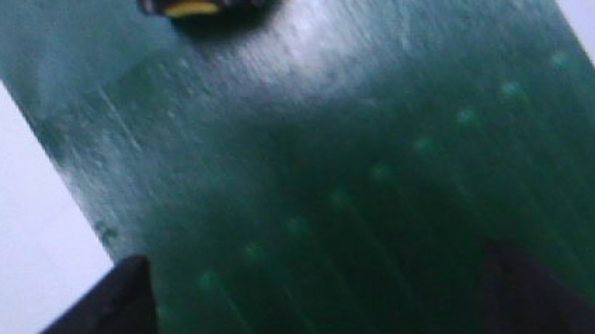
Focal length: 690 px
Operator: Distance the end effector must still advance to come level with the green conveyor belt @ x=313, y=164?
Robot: 3.1 in
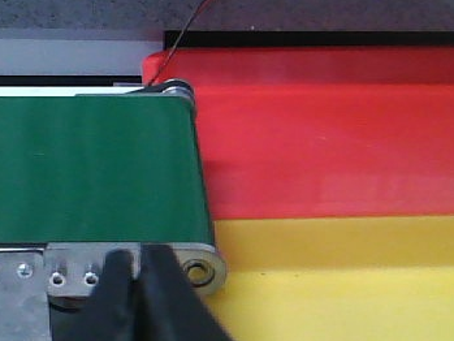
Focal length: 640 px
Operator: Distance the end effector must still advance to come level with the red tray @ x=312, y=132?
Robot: 14.9 in
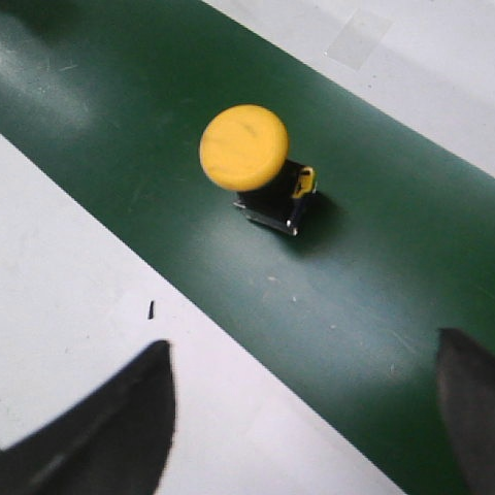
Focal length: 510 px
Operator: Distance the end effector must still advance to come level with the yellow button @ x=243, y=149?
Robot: 3.8 in
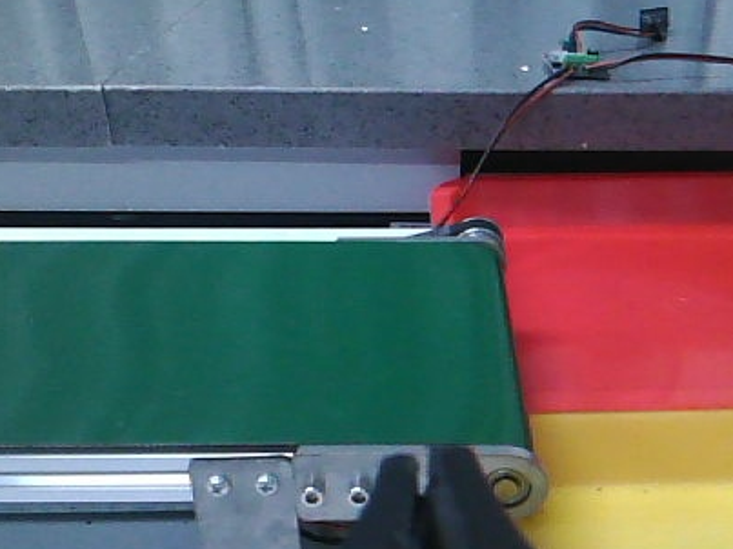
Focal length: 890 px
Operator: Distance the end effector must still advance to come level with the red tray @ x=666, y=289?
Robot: 15.0 in
